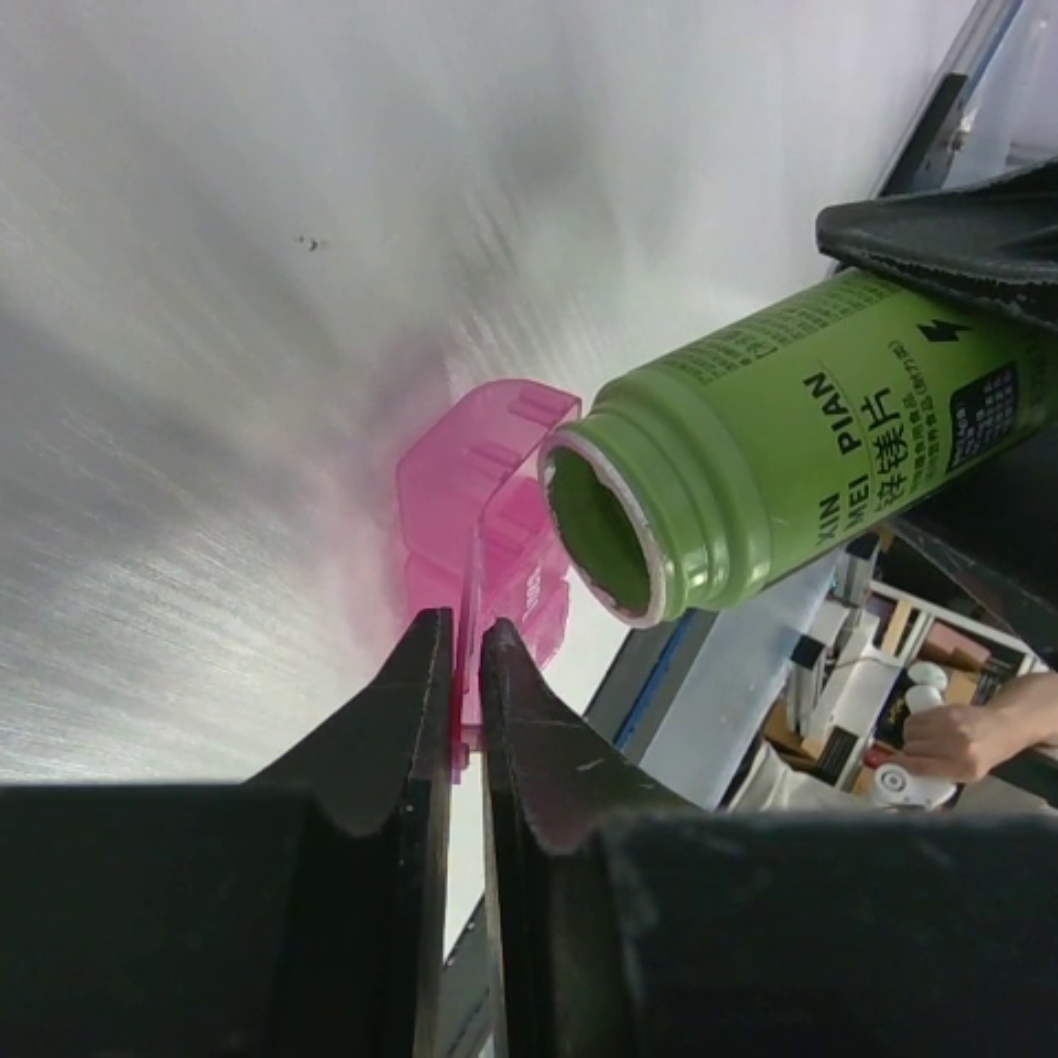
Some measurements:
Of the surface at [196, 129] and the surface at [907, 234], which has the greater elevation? It's the surface at [907, 234].
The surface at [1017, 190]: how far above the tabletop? Its height is 80 mm.
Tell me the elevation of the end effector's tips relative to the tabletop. I'd estimate 36 mm.
